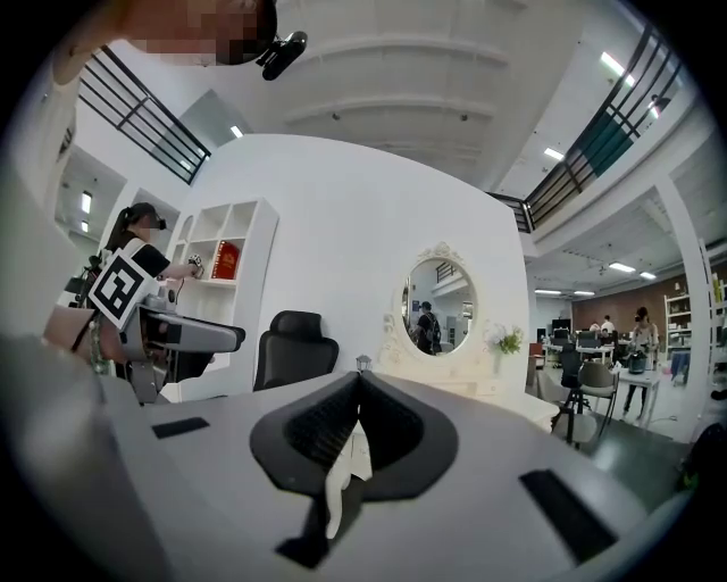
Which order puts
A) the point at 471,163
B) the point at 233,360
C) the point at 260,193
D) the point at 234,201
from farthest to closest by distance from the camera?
the point at 471,163
the point at 260,193
the point at 234,201
the point at 233,360

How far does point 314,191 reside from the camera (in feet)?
4.213

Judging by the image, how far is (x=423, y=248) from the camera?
1.063 metres

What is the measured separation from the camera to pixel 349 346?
0.989 m

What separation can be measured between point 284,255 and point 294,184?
2.283 ft

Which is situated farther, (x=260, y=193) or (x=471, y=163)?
(x=471, y=163)

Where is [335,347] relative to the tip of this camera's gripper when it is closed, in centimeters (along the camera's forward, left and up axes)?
(84.1, 15.6, -28.7)

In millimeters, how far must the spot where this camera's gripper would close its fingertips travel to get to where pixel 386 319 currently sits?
885

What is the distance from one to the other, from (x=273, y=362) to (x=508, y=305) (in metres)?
1.536

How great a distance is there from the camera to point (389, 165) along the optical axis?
4.229 feet

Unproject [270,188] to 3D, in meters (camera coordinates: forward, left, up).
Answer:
(1.368, 0.876, 0.939)

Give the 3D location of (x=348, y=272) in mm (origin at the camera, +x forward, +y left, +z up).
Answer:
(1089, 102, 101)

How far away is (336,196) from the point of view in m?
1.242

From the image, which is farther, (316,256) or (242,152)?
(242,152)

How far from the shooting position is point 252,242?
1.029 m

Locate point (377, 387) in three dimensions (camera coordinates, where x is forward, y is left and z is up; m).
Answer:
(0.088, -0.008, -0.055)

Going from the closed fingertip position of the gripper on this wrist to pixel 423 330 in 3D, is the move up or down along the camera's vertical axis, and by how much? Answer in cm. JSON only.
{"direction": "down", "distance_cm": 19.0}

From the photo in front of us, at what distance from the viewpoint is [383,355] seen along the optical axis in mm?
915

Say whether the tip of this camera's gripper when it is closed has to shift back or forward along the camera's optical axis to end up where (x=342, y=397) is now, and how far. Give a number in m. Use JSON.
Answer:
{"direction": "back", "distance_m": 0.021}

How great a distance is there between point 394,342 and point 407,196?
3.404ft

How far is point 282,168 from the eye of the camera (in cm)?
141.9

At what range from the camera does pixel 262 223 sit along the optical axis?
110.9 cm

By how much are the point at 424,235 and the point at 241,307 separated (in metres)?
1.271

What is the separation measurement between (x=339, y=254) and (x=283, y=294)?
1.564 ft

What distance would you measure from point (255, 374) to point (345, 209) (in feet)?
4.465

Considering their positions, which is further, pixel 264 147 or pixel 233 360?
pixel 264 147

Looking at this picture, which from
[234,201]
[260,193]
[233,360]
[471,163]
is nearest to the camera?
[233,360]
